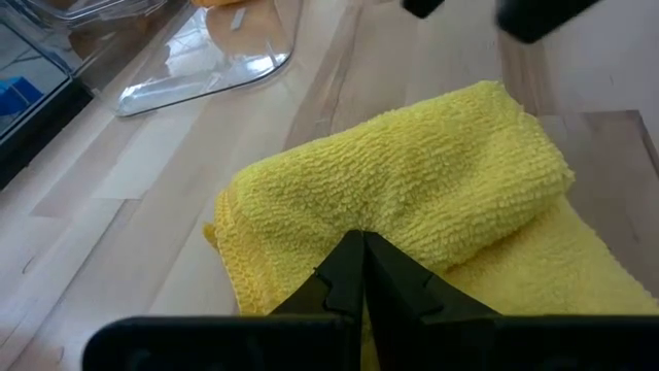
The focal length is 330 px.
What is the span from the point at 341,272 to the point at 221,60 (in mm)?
217

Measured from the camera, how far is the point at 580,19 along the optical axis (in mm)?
156

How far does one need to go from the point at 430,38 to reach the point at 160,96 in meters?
0.19

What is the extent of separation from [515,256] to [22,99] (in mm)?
351

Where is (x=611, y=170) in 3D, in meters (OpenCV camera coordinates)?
(0.092, -0.006, 0.109)

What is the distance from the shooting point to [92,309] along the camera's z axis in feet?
0.46

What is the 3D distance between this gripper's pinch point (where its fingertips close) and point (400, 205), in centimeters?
2.0

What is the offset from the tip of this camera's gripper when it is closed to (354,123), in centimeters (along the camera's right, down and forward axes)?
(0.1, -5.0, 5.1)

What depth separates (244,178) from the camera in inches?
4.27

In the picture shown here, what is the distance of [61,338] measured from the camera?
0.14m

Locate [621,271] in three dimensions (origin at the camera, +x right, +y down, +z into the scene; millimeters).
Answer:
(77, 22, 88)

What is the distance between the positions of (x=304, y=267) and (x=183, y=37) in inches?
10.88

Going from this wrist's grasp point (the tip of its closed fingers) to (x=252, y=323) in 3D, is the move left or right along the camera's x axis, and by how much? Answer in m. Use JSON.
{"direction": "left", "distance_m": 0.018}

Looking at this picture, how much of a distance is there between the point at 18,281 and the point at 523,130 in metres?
0.23

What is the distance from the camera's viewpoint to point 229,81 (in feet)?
0.72

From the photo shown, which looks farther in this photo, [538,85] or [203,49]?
[203,49]

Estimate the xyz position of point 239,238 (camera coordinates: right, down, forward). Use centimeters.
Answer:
(-2.8, 1.5, 10.2)

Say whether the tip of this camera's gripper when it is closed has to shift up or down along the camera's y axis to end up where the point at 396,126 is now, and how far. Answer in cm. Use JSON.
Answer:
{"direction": "up", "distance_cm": 3.9}

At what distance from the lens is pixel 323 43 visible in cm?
21.4

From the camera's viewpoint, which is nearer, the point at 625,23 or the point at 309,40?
the point at 625,23

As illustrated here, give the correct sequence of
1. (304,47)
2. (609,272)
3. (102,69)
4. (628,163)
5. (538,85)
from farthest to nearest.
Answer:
(102,69) → (304,47) → (538,85) → (628,163) → (609,272)

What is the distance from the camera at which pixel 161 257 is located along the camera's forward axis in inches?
5.76

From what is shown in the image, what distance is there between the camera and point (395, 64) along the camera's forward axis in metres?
0.18

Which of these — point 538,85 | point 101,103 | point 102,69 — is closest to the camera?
point 538,85

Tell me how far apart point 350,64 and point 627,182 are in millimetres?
138

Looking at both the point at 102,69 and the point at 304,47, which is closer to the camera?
the point at 304,47

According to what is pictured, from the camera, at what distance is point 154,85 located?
25.3 cm
